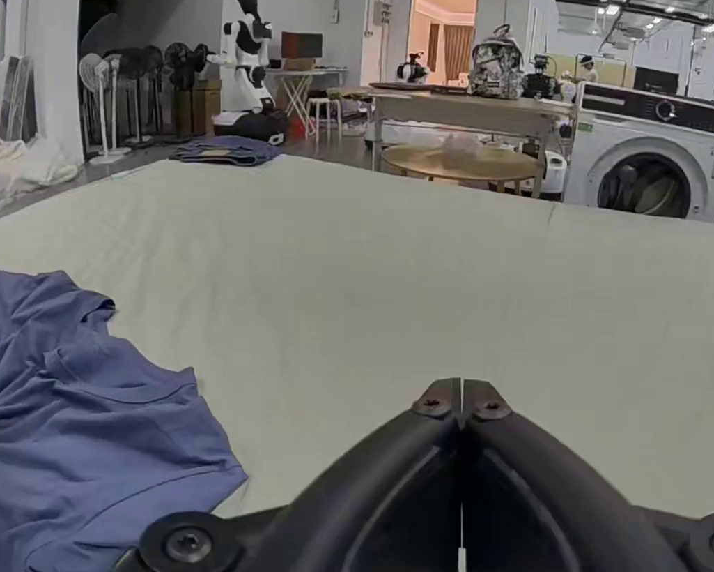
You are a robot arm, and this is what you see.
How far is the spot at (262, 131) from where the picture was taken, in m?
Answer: Close to 3.530 meters.
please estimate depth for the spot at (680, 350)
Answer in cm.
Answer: About 34.2 centimeters from the camera.
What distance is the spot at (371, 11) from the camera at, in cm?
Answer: Its depth is about 514.7 centimeters.
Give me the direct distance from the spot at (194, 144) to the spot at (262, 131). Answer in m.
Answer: Best guess: 2.735 meters.
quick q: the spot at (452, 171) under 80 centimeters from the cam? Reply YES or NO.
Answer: NO
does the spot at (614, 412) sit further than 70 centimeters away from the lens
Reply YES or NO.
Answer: NO
